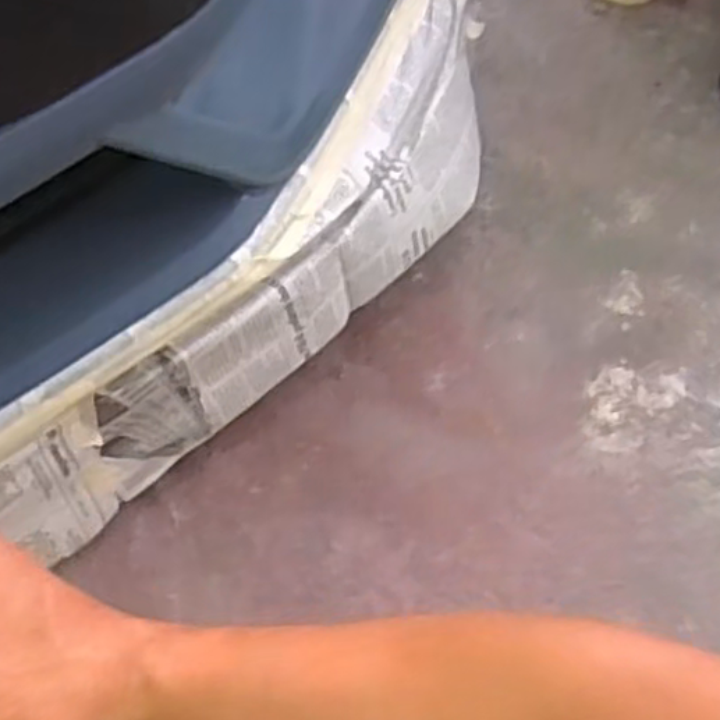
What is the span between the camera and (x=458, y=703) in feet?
0.944

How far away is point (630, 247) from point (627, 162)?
103 millimetres

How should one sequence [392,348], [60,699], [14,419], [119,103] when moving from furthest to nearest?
[392,348]
[14,419]
[119,103]
[60,699]

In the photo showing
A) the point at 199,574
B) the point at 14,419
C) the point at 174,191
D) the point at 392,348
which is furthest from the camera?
the point at 392,348

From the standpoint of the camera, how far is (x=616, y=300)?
0.820 meters

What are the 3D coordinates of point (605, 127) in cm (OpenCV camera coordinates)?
(24.8, -23.5, 91.9)

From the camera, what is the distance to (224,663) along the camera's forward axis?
31.1cm

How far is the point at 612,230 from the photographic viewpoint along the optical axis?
2.792ft

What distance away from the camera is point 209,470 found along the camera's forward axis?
72.5 cm

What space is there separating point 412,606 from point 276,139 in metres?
0.351

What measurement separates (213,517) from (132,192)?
26.3cm

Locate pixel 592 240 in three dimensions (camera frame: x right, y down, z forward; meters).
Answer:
(0.215, -0.111, 0.848)

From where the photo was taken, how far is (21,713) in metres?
0.300

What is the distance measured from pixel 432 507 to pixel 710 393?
259mm

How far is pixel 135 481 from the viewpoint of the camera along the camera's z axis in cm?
65.9

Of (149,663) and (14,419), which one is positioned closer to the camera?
(149,663)

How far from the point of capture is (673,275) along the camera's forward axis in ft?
2.724

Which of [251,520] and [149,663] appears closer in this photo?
[149,663]

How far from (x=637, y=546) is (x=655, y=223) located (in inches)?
12.22

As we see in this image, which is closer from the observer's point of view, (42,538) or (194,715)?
(194,715)

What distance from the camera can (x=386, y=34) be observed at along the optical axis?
0.690 metres

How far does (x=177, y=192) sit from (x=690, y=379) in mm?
460

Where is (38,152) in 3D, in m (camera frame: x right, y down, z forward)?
(-0.141, -0.091, 0.399)
